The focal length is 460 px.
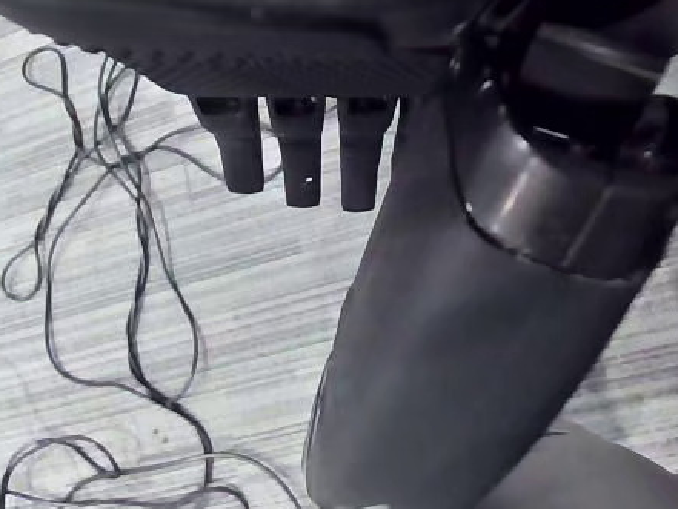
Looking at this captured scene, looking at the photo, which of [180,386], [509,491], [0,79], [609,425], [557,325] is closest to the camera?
[557,325]

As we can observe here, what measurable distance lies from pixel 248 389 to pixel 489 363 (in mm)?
628

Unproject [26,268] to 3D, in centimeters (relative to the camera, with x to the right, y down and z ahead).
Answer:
(-50.5, 2.2, 80.3)

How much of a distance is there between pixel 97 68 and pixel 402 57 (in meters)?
0.889

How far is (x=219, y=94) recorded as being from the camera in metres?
0.088

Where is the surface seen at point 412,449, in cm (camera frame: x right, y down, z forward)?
(1.8, 4.6, 11.3)

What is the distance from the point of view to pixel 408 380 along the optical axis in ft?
0.333

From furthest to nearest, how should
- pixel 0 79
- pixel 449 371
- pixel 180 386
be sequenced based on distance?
pixel 0 79, pixel 180 386, pixel 449 371

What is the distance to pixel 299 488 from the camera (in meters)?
0.637

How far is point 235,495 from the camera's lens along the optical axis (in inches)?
25.98

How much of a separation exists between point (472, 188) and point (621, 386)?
0.575 meters

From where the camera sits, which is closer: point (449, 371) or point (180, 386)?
point (449, 371)

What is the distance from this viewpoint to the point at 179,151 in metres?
0.745

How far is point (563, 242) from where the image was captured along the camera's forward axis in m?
0.060

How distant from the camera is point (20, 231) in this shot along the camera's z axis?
81.7 cm

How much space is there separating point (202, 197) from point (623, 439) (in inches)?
25.15

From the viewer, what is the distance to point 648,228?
0.058 metres

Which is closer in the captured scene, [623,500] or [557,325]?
[557,325]

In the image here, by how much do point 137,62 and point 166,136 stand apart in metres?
0.745

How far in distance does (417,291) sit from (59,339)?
2.714 ft

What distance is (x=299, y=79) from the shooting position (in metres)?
0.073

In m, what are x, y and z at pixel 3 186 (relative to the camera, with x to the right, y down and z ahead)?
(-0.569, -0.116, 0.838)

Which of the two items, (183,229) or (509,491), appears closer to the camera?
(509,491)
